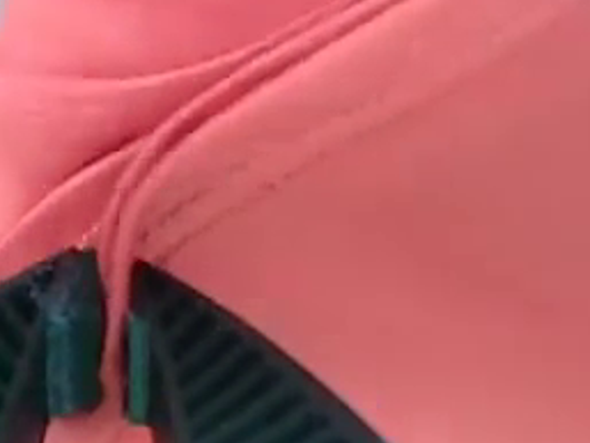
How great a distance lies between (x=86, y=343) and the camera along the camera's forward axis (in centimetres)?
12.2

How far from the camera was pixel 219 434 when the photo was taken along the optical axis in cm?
10.2

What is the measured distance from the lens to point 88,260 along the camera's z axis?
13.0 centimetres

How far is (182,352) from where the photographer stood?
0.116 meters
